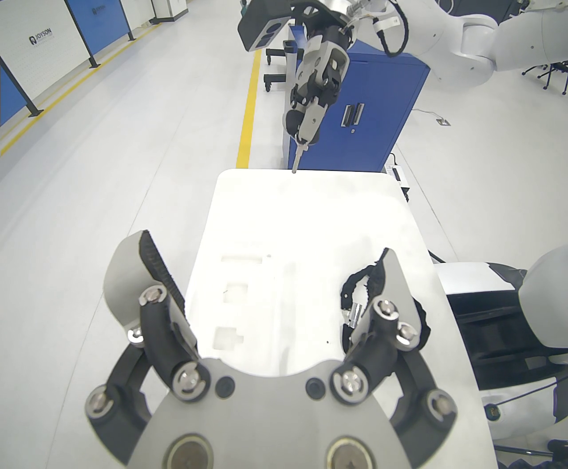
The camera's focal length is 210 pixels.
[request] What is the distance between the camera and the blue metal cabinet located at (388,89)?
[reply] around 98.4 cm
